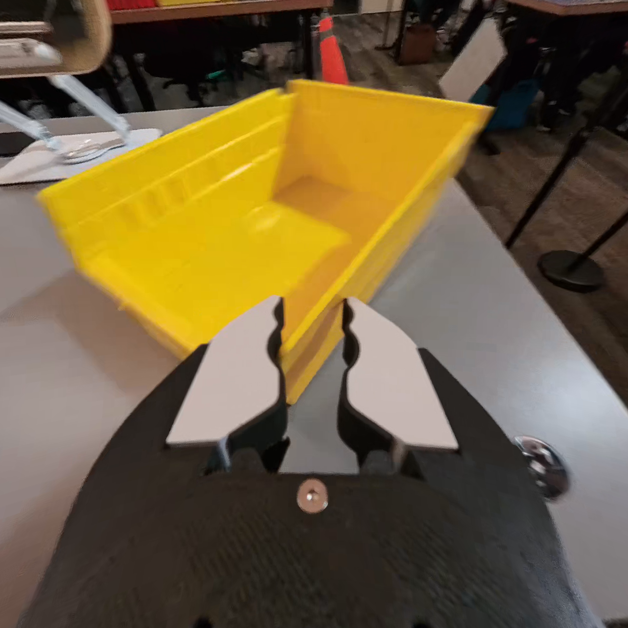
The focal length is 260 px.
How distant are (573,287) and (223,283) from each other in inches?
58.60

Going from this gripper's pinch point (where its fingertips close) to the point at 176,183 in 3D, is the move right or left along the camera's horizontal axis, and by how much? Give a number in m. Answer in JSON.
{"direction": "left", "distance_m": 0.122}

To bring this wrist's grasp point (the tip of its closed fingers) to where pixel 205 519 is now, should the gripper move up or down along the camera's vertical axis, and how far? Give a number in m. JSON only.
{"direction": "down", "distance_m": 0.044}

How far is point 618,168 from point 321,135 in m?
2.49

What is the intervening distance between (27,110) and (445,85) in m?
3.07

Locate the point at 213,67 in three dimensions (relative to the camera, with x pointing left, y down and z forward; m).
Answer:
(0.681, -1.666, 1.783)

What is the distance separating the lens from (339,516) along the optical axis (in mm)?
48

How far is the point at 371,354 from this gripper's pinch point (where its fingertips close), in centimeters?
6.2

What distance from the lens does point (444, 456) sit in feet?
0.20

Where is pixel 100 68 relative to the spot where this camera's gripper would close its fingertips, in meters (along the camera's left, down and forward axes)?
(1.228, -1.408, 1.373)

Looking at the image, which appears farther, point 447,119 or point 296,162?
point 296,162

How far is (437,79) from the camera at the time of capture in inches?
112.05

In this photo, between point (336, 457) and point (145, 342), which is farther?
point (145, 342)

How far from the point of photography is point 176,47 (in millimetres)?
1361

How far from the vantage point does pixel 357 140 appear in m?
0.28

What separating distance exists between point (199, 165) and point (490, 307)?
291 mm

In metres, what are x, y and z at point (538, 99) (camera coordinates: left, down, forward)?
(-1.983, -1.896, 2.327)

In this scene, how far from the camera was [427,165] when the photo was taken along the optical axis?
26.4 centimetres

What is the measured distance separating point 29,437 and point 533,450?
335mm

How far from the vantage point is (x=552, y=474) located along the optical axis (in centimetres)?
15.8

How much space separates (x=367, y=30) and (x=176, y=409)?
21.805ft

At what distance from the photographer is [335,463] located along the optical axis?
0.17m

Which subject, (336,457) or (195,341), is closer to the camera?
(195,341)

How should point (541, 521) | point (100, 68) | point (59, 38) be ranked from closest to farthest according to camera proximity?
point (541, 521)
point (59, 38)
point (100, 68)

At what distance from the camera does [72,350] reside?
8.76 inches

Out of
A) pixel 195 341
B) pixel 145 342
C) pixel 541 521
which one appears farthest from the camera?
pixel 145 342

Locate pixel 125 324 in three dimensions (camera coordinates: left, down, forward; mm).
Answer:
(169, 10, 236)
